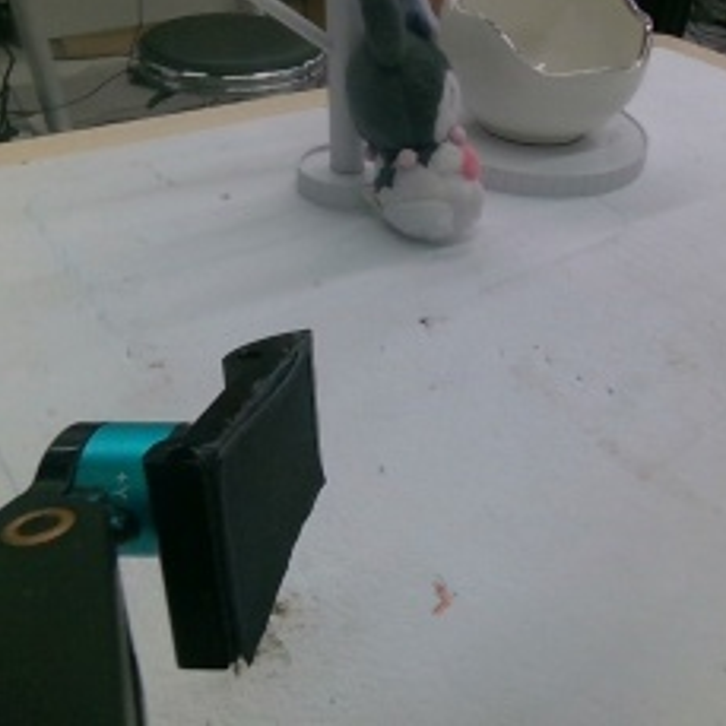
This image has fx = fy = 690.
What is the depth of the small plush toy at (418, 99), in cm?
33.5
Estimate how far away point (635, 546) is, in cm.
23.2
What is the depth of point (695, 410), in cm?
28.8
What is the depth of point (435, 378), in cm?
28.7
